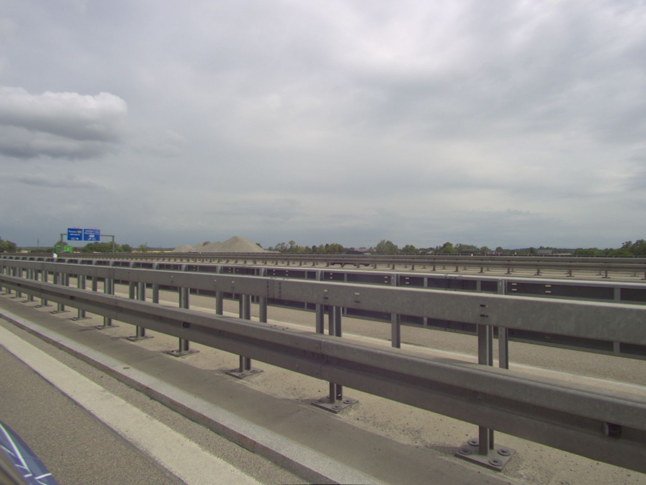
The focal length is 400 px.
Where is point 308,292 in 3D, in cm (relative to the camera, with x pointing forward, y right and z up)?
(1427, -50, -172)

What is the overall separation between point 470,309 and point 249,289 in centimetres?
855

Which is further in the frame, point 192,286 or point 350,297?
point 192,286

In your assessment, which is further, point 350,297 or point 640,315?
point 350,297

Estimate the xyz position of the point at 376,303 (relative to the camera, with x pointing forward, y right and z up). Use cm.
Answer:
(1111, 147, -164)

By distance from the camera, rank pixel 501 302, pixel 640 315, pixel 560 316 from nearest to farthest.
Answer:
1. pixel 640 315
2. pixel 501 302
3. pixel 560 316

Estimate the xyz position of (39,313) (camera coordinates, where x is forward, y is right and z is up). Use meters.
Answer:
(9.20, -6.40, -1.56)

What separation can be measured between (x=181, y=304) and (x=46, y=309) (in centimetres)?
316

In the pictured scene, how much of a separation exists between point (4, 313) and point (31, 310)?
1.64 feet

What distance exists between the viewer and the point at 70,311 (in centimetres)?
938

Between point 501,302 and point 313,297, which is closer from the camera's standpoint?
point 501,302

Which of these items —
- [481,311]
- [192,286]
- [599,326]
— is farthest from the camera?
[192,286]

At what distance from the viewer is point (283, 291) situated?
14750 mm

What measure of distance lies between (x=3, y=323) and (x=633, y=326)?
12.4 metres

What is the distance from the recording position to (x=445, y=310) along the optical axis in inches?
392

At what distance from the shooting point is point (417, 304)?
10.8 metres

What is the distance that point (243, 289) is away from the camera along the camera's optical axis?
622 inches

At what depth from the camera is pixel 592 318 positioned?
8.39 metres

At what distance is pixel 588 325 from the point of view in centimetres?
773

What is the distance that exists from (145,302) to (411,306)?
7.19 m

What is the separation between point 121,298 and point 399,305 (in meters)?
8.27

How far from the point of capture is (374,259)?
25.0 metres

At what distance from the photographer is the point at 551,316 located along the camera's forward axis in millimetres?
8707
